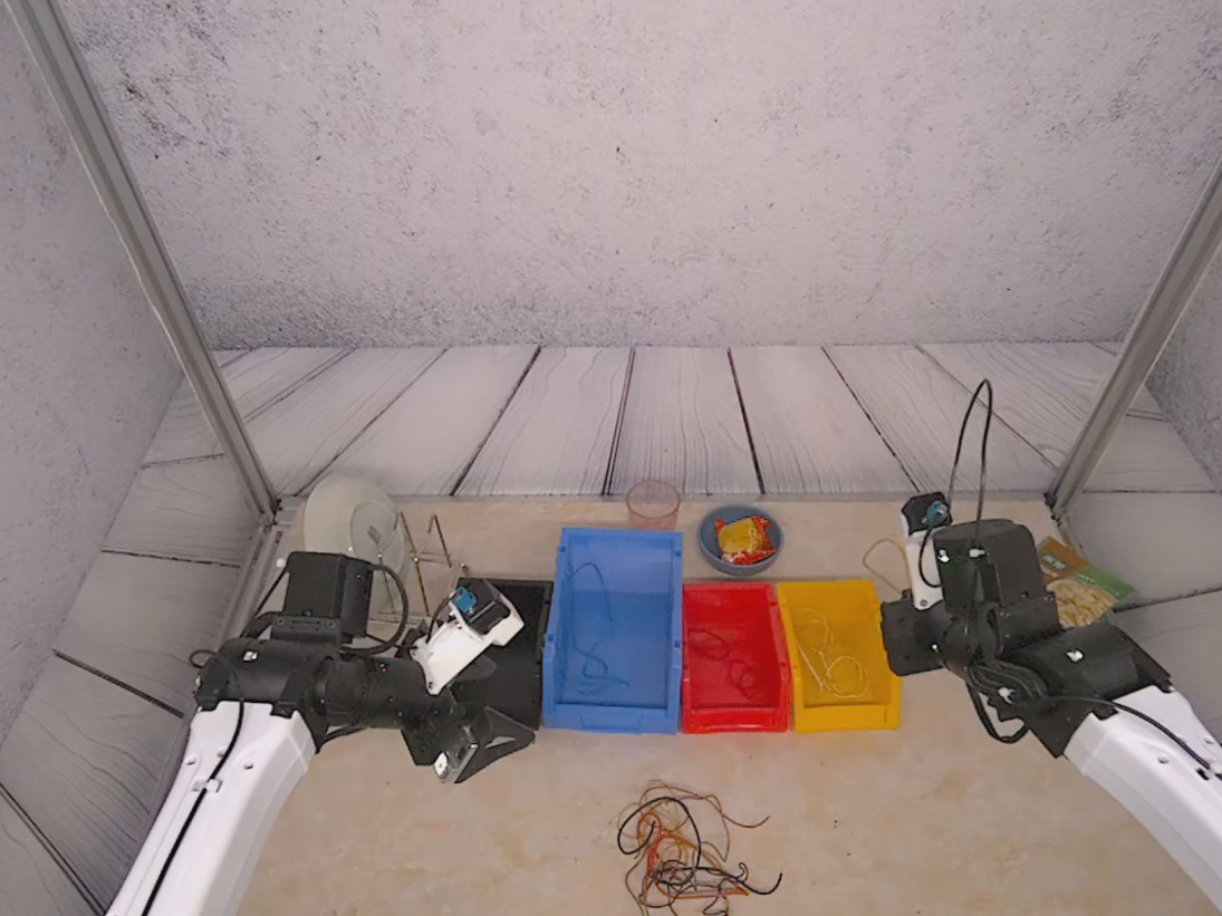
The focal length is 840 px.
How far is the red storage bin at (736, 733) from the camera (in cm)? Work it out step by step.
True size: about 12.5 cm
Endpoints: (682, 734), (789, 732)
Size in the image = sqrt((789 - 682)^2 + (734 - 732)^2) = 107 px
Distance from the camera = focal length * true size / size in the image = 840 * 12.5 / 107 = 98.1 cm
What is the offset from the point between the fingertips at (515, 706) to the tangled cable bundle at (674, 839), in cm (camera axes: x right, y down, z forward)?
15.1, 16.1, 12.9
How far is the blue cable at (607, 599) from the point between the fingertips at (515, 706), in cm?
37.3
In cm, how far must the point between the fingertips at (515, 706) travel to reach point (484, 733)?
9.8
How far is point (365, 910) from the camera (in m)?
0.861
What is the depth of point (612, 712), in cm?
96.0
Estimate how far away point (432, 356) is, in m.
1.093
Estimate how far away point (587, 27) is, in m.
0.814
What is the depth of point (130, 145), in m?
0.890
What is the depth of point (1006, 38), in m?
0.820
